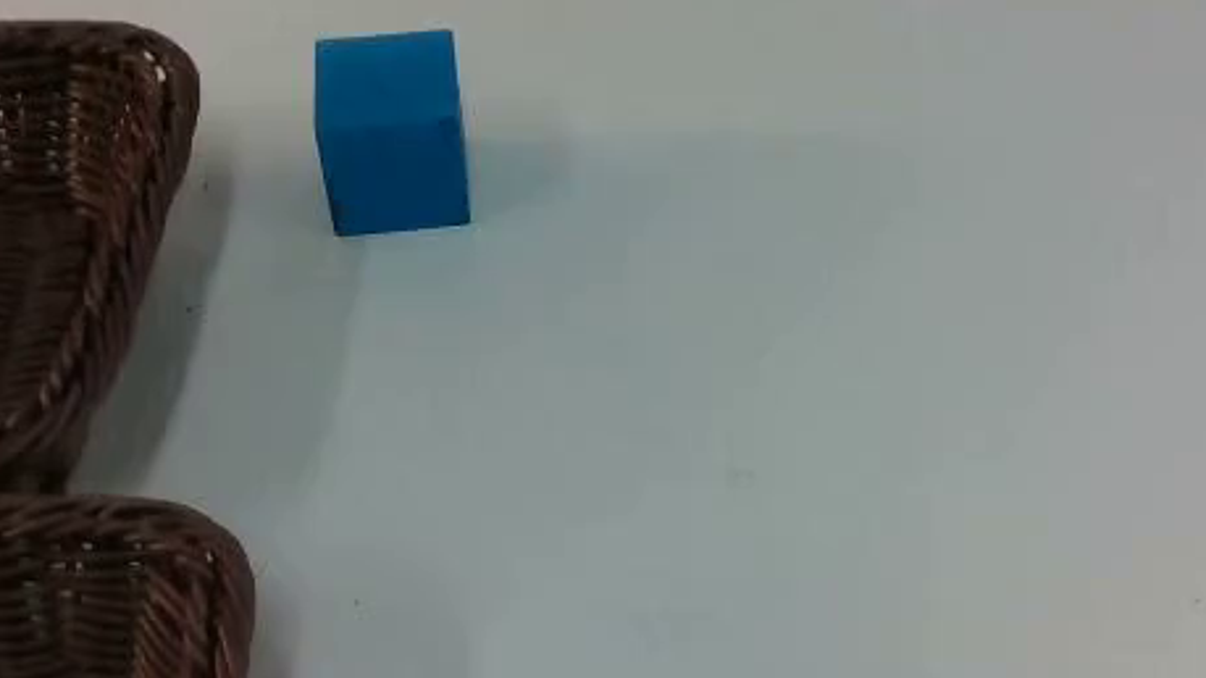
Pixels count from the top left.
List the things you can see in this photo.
A blue cube and parts of two brown woven baskets are in view.
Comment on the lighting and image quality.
Dim, soft lighting; slightly blurry and grainy
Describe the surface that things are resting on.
They are on a plain, smooth, whitish surface with a few small specks.
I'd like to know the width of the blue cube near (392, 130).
5.0 cm
